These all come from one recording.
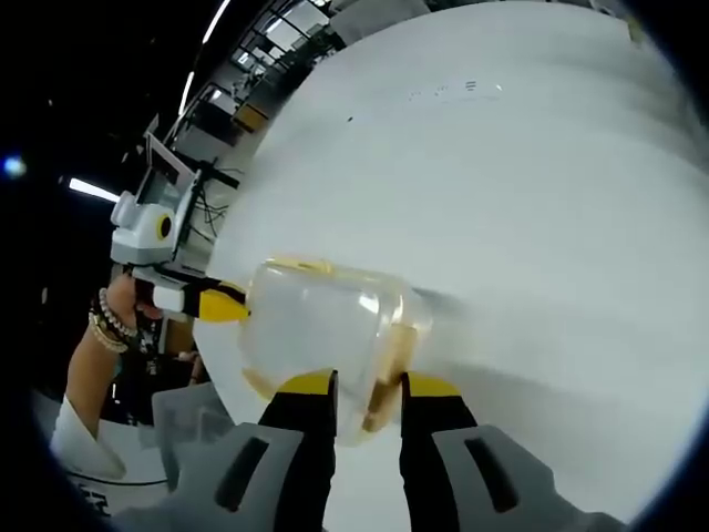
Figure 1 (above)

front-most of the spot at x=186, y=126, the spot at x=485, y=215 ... The spot at x=485, y=215.
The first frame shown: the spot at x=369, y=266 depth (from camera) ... 23.0 cm.
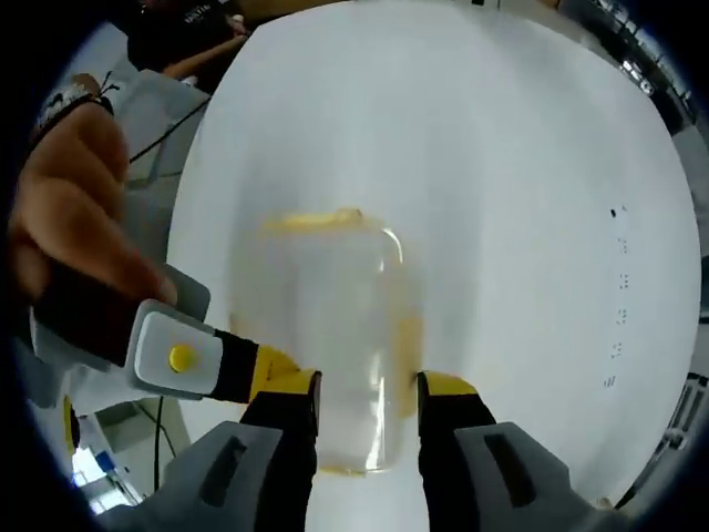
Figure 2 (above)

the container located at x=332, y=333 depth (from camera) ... 19.9 cm.
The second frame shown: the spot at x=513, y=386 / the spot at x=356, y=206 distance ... 22.5 cm.
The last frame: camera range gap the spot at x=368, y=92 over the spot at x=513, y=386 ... 4.0 cm.
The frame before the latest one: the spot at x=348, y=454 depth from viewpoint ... 17.8 cm.
